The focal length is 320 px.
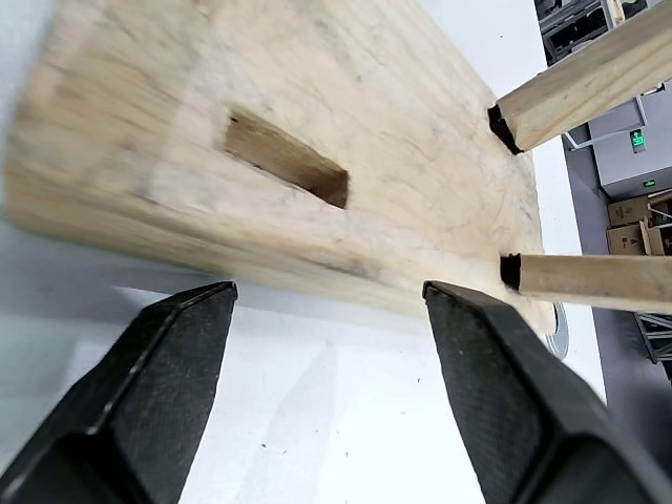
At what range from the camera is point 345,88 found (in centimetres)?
10.2

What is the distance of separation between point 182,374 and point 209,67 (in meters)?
0.07

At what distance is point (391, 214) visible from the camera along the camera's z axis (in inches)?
4.18

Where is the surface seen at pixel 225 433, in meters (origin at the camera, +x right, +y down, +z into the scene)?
(-0.031, 0.046, 0.091)

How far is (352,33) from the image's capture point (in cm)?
10.9

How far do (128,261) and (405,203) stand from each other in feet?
0.29

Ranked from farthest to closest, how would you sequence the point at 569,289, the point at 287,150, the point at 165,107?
the point at 569,289 > the point at 287,150 > the point at 165,107

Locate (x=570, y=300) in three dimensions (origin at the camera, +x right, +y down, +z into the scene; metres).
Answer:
(0.116, 0.014, 0.155)

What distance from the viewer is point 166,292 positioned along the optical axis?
87 millimetres

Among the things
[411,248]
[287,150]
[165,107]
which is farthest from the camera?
[411,248]

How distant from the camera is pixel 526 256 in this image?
0.16m

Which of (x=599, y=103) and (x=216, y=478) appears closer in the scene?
(x=216, y=478)

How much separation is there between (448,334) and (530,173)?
0.569ft

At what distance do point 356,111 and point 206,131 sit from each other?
53mm

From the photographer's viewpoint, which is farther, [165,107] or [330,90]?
[330,90]

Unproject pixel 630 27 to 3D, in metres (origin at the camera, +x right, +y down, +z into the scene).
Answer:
(0.144, -0.118, 0.149)

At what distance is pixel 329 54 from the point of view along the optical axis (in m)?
0.10

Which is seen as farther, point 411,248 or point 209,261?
point 411,248

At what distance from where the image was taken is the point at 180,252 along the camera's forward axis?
0.08 meters

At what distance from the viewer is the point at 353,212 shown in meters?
0.09

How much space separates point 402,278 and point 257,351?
52 mm

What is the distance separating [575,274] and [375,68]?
12.9cm

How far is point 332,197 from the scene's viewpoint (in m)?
0.10
